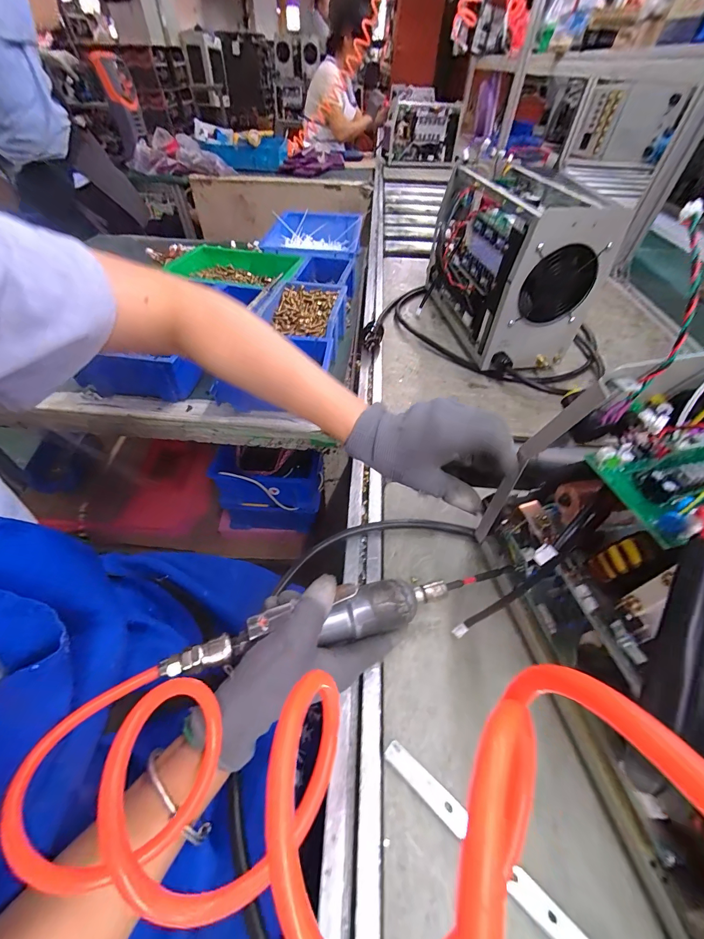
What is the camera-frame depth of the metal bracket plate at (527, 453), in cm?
30.7
